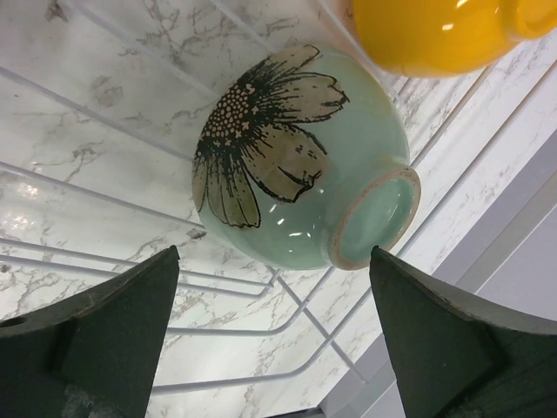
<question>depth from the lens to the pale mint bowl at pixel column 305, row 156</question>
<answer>Maybe 0.131 m.</answer>
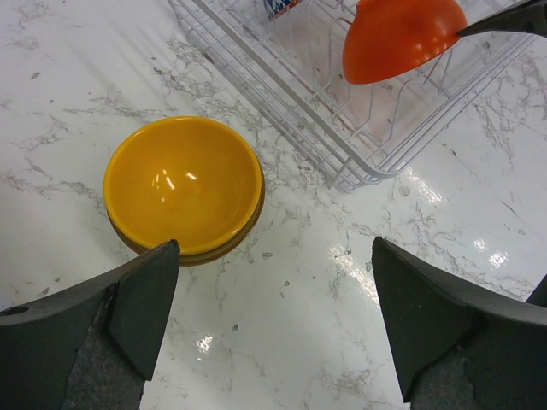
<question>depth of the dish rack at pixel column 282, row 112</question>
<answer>Maybe 0.378 m.</answer>
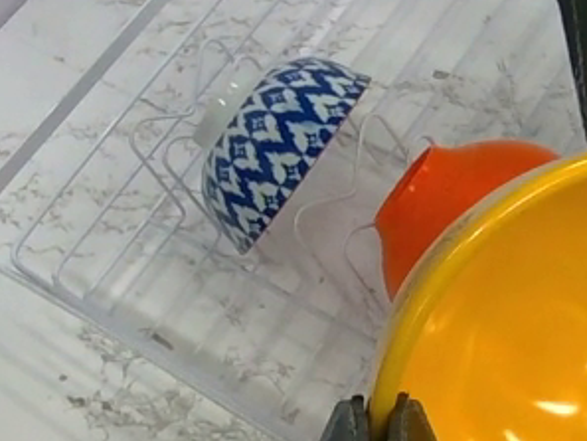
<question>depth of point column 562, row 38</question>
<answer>Maybe 0.517 m.</answer>
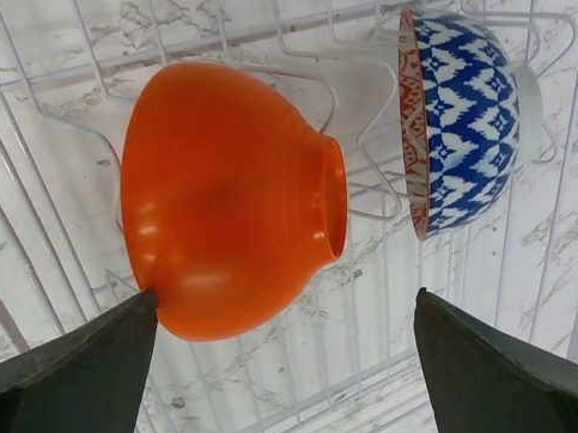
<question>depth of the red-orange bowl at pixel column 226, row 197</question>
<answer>Maybe 0.152 m.</answer>
